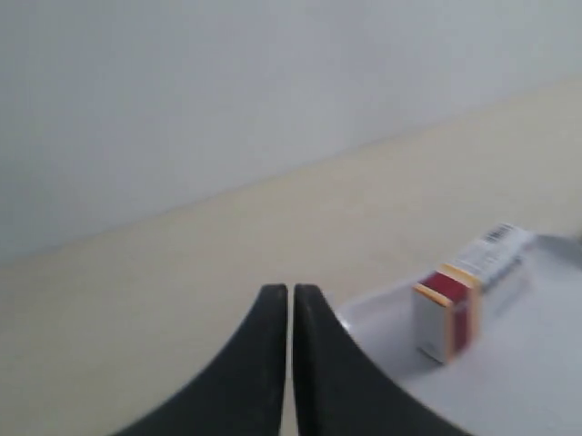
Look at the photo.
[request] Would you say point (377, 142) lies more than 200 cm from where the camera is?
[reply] no
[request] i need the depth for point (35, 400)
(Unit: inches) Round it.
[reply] The depth is 16 in.
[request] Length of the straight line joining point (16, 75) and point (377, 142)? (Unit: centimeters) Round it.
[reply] Estimated: 54 cm.
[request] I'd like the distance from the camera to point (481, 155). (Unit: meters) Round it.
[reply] About 0.65 m from the camera.
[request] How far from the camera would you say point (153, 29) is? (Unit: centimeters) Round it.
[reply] Approximately 59 cm.
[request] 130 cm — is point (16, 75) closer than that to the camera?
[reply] yes
